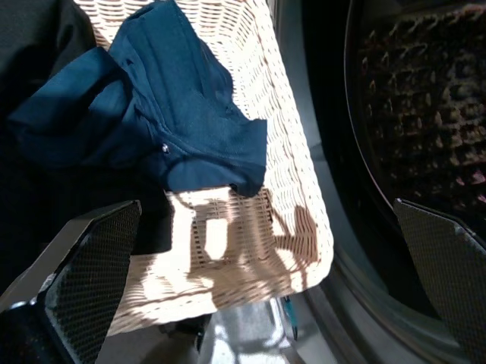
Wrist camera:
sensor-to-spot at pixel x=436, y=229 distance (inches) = 3.3
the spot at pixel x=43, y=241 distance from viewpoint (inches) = 9.8
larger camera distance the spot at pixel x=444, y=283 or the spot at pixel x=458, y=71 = spot at pixel x=458, y=71
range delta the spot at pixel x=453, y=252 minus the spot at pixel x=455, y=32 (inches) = -14.8
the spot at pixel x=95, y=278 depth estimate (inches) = 2.9
